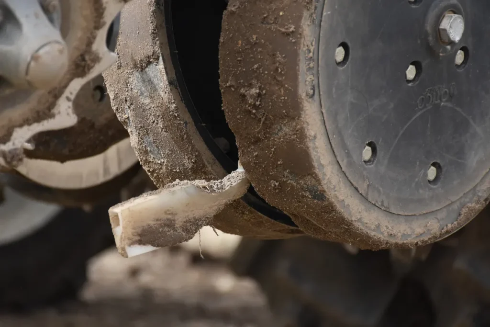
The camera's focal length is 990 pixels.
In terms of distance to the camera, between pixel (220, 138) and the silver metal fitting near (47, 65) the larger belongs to pixel (220, 138).
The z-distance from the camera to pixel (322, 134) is 87 cm.
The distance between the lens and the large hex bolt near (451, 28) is 93 cm.
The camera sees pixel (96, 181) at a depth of 133 cm.
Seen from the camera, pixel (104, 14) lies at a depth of 90 cm.
